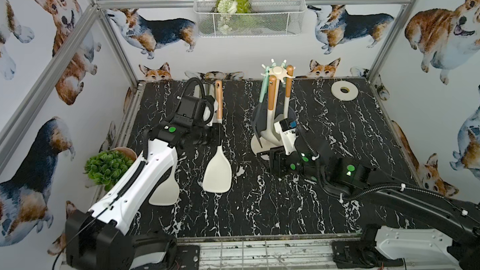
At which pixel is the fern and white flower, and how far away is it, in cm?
(236, 1), 83.1 cm
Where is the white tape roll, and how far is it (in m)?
(352, 93), 1.180 m
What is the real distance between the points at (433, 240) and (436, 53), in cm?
64.0
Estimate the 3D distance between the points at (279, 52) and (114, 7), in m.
0.709
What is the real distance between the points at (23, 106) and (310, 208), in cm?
87.8
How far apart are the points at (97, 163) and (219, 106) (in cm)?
41.0
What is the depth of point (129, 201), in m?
0.437
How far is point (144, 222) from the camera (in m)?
0.819
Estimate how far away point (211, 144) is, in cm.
70.6
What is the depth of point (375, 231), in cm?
66.4
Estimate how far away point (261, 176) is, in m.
0.926
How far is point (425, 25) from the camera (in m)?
0.923
